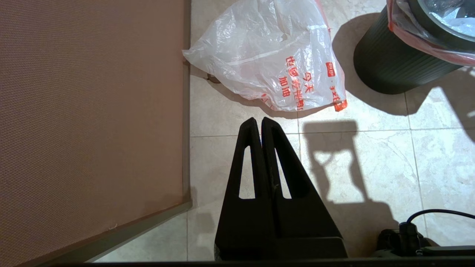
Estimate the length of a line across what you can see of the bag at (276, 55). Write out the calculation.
Physical span: about 37.7 cm
Edges: (184, 55), (334, 55)
Apparent span = 334 - 184 = 150 px
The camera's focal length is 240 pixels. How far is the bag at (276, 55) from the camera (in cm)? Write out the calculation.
Distance from the camera = focal length * physical span / apparent span = 240 * 37.7 / 150 = 60.3 cm
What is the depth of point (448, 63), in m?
0.47
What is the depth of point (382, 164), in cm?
64.6
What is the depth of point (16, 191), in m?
0.22
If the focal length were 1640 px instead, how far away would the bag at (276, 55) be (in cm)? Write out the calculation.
Distance from the camera = focal length * physical span / apparent span = 1640 * 37.7 / 150 = 412.2 cm
